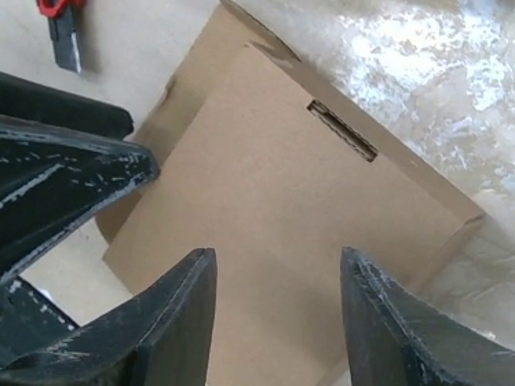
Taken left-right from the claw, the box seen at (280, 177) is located 1 millimeter to the right.
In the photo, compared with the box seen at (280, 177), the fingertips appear lower.
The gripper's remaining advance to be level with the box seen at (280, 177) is 46 millimeters.
